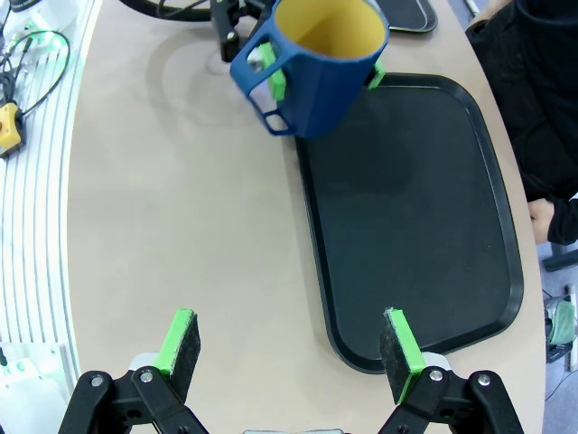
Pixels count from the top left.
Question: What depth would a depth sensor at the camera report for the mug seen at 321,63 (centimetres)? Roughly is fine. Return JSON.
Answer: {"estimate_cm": 17}

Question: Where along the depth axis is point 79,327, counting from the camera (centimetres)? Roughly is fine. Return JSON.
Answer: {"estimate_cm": 30}

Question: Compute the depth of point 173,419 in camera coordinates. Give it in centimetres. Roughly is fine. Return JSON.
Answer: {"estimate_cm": 7}

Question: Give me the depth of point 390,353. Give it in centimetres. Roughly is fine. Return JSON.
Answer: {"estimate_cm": 11}

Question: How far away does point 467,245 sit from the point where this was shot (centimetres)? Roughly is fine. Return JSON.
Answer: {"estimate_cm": 36}

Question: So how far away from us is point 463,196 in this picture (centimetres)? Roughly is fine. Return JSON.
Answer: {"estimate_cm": 37}

